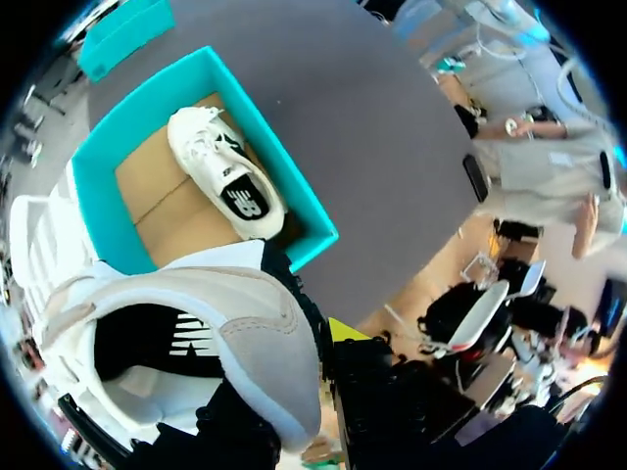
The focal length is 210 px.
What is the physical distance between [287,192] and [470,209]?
557mm

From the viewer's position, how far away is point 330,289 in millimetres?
402

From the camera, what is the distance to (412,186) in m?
0.434

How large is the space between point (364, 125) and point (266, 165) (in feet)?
0.795

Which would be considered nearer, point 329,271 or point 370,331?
point 329,271

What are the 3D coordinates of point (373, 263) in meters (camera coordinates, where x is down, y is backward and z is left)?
(0.051, -0.421, -0.131)

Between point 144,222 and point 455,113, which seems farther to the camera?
point 455,113

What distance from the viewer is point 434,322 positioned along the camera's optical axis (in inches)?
32.59

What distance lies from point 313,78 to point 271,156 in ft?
0.888

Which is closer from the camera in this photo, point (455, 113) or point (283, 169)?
point (283, 169)

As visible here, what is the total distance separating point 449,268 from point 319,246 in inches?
67.01

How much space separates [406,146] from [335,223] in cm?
26.6

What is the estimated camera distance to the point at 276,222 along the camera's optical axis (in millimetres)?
262

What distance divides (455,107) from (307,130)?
1936 millimetres

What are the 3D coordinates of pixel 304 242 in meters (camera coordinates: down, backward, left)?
(0.004, -0.315, 0.011)

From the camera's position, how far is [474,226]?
1.538 m

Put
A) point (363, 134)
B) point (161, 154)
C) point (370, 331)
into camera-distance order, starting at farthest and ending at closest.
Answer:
point (370, 331) > point (363, 134) > point (161, 154)

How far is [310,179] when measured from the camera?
37.8cm

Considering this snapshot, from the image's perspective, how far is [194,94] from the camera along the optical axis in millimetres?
279

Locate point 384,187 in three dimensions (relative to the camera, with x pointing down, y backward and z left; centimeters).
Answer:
(-11.2, -41.5, -15.6)

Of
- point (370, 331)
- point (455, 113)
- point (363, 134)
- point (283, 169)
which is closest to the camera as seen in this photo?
point (283, 169)

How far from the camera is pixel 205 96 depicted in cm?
30.6

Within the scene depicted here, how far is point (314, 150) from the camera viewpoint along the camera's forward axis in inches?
14.81
